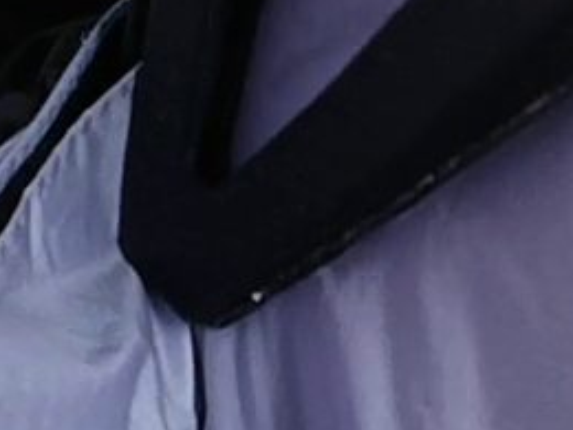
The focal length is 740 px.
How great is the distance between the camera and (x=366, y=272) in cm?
7.2

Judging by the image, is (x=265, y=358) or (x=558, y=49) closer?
(x=558, y=49)

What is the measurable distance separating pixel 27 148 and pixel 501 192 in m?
0.060

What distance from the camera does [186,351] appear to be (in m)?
0.086

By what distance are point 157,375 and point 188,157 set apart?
0.026 meters

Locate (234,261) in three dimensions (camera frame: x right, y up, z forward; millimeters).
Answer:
(-5, -5, 73)

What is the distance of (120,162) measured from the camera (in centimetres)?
8.7

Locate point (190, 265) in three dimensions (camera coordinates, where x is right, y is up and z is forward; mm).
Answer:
(-10, -5, 78)

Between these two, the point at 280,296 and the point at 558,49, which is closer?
the point at 558,49

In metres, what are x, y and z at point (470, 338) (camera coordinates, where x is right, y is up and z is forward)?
(0.017, -0.011, 0.066)

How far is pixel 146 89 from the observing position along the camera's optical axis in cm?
7.8

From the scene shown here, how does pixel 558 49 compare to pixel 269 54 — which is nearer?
pixel 558 49

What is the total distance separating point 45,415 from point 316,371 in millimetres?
31

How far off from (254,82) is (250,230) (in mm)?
15

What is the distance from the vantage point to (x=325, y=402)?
0.073 meters

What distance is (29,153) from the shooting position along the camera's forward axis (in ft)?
0.304

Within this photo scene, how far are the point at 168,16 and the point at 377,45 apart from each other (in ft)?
0.089

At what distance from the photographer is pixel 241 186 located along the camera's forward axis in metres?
0.071

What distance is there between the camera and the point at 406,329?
0.227ft

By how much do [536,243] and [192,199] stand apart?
0.034 metres

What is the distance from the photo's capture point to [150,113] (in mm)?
78
